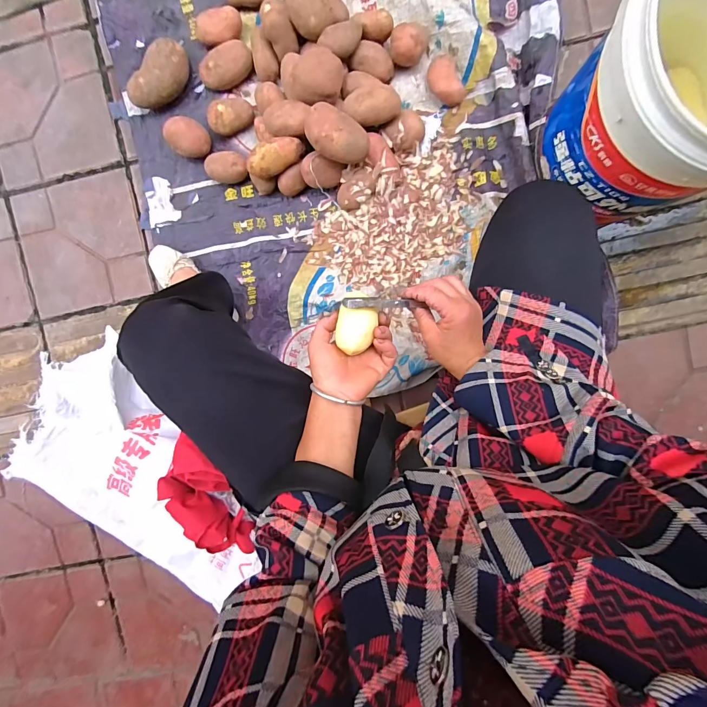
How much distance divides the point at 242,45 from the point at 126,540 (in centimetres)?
111.0

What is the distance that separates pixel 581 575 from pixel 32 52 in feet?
4.228

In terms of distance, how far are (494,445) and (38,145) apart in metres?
1.131

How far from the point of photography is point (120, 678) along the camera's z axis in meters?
0.913

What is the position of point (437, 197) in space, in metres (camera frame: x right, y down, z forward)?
(0.178, -0.329, 0.758)

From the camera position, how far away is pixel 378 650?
0.588ft

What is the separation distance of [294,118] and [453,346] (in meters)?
0.560

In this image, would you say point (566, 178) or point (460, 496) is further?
point (566, 178)

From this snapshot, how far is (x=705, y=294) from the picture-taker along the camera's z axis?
2.466 ft

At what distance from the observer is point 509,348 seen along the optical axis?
42.5 centimetres

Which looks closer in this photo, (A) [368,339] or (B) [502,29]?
(A) [368,339]

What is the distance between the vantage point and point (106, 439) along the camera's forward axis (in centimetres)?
80.2

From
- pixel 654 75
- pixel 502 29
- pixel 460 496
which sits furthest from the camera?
pixel 502 29

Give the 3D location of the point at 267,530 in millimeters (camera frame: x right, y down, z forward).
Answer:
(-90, 184, 374)

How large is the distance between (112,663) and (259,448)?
0.983 metres

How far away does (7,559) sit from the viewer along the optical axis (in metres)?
0.891

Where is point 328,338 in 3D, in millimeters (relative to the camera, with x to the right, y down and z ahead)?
(-31, -19, 438)

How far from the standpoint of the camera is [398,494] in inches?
10.53

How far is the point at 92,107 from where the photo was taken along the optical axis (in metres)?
0.797

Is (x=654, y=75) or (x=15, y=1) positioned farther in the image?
(x=15, y=1)

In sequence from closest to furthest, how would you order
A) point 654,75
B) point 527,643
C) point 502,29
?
point 527,643 → point 654,75 → point 502,29

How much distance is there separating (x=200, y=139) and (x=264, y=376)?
0.612m

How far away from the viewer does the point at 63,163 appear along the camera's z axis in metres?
0.817
